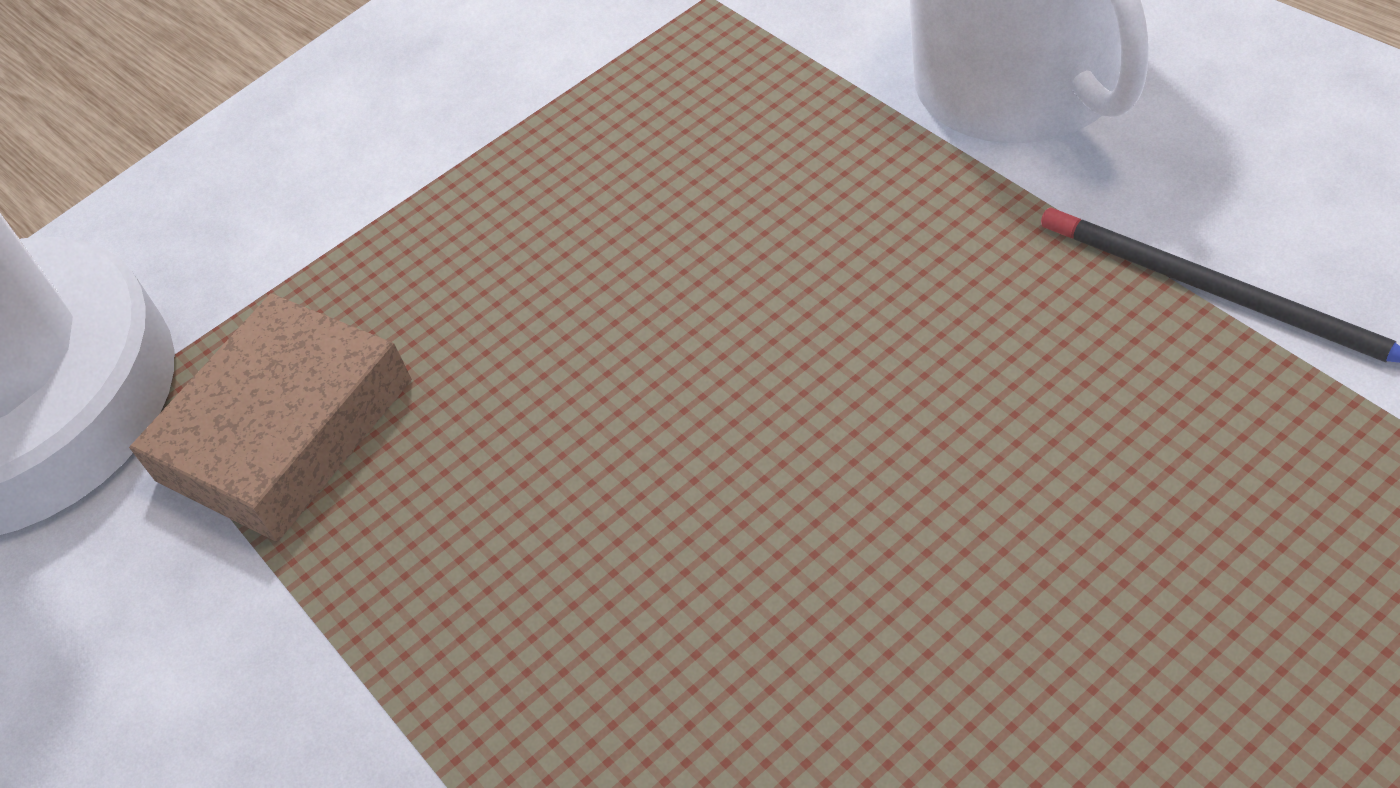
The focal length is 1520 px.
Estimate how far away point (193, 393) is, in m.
0.584
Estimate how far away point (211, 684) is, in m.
0.532
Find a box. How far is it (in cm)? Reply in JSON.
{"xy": [272, 415], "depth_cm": 57.1}
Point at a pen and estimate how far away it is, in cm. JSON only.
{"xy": [1224, 286], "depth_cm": 55.9}
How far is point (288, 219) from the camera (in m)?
0.674
